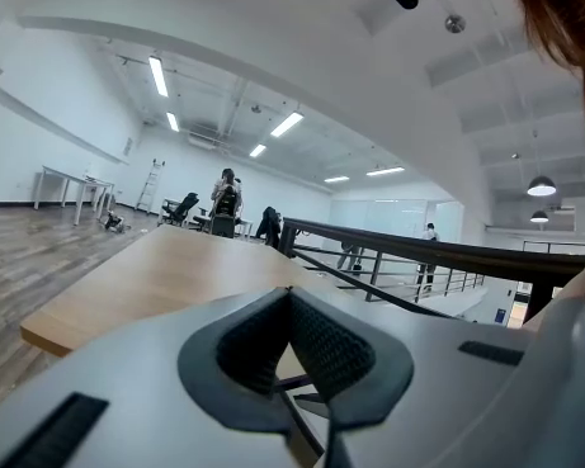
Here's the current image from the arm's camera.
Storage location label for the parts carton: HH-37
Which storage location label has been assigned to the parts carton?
The parts carton is assigned to storage location HH-37.
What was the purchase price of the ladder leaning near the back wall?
The photo cannot show that.
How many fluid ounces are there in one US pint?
16 US fluid ounces.
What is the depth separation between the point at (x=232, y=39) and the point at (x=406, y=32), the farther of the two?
Around 43.7 centimeters
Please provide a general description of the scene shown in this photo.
The photo shows a spacious, white-walled indoor room viewed through a wide-angle lens, with a grey and black device filling the foreground. A light wooden surface and a dark railing lie just beyond it, while several people, a ladder and a white table appear farther back. Bright elongated lights hang from the ceiling.
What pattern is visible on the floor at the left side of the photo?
The floor has a wood-plank pattern in grey and brown tones.
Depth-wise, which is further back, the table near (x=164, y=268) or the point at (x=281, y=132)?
The point at (x=281, y=132)
